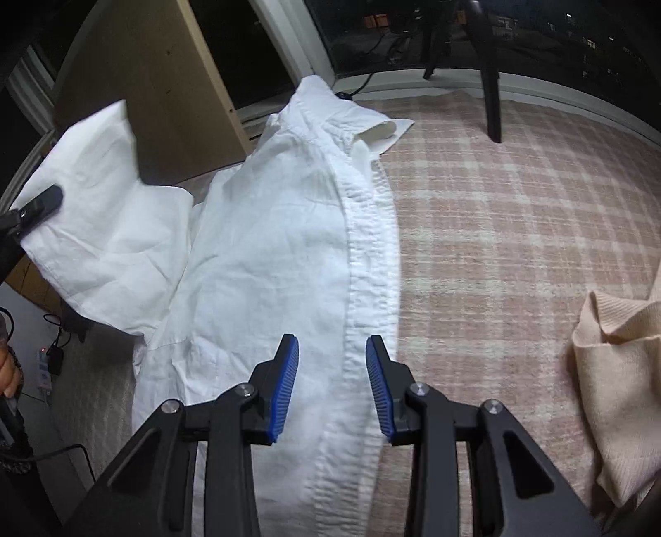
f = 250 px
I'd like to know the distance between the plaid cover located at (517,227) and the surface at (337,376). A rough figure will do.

17cm

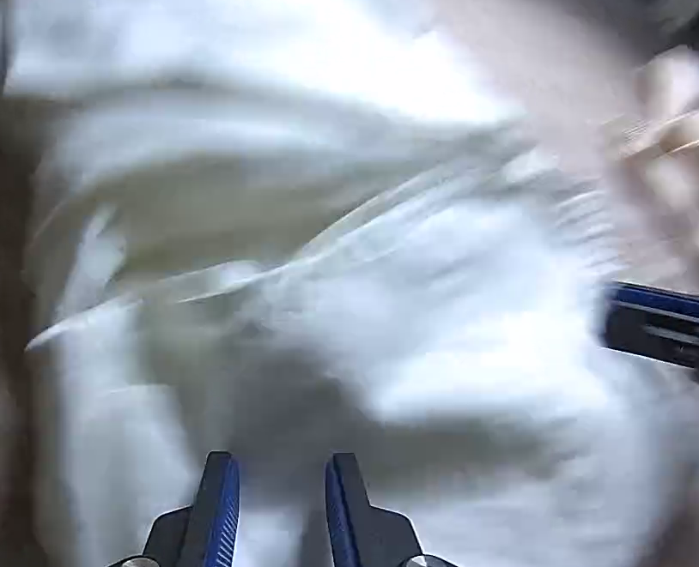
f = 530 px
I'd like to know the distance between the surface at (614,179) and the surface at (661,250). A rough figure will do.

7cm

